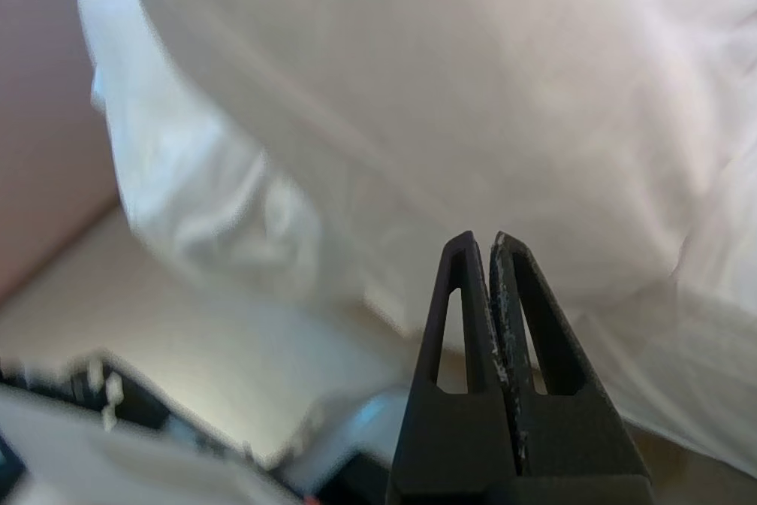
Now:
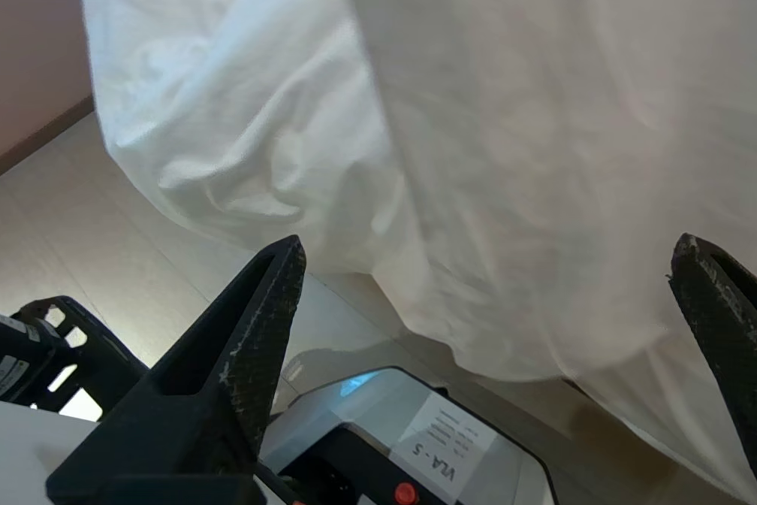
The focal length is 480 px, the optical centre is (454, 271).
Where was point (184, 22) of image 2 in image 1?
[186, 108]
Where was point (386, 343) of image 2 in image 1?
[396, 374]
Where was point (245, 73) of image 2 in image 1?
[238, 141]
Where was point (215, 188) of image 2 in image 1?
[221, 240]
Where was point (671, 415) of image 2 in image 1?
[636, 386]
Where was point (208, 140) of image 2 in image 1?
[212, 200]
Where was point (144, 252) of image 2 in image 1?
[171, 323]
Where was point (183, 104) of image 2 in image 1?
[189, 174]
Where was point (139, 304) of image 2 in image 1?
[169, 372]
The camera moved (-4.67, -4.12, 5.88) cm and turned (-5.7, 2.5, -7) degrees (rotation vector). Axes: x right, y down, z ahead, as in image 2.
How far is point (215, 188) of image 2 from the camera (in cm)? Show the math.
Same point in image 1: (221, 240)
Lens distortion: small
Without the rotation = (221, 240) rotated by (5.7, -2.5, 7) degrees = (200, 160)
Parallax in y = 160 - 188 = -28 px
Pixels from centre = 160 - 271 = -111 px
Depth = (focal length × move down - pixels from centre × move ahead) / parallax = (480 × (-4.12) - (-111) × 5.88) / (-28) = (-1977.6 - (-652.68)) / (-28) = -1324.92 / (-28) = 47.3 cm
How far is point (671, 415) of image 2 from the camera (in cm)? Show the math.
Same point in image 1: (636, 386)
Lens distortion: small
Without the rotation = (636, 386) rotated by (5.7, -2.5, 7) degrees = (597, 354)
Parallax in x = 597 - 671 = -74 px
Pixels from centre = 597 - 454 = 143 px
Depth = (focal length × move right - pixels from centre × move ahead) / parallax = (480 × (-4.67) - 143 × 5.88) / (-74) = (-2241.6 - 840.84) / (-74) = -3082.44 / (-74) = 41.7 cm
